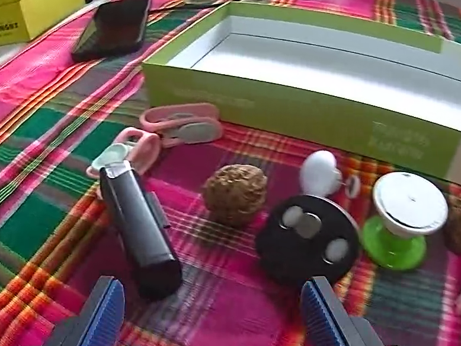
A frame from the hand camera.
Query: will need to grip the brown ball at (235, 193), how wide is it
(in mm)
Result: About 29 mm.
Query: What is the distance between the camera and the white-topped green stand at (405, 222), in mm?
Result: About 130 mm.
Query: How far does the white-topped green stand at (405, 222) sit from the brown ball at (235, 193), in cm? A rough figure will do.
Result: About 7 cm.
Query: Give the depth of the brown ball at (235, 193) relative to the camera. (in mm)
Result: About 159 mm.
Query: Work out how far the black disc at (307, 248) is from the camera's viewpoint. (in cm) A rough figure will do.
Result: About 14 cm.
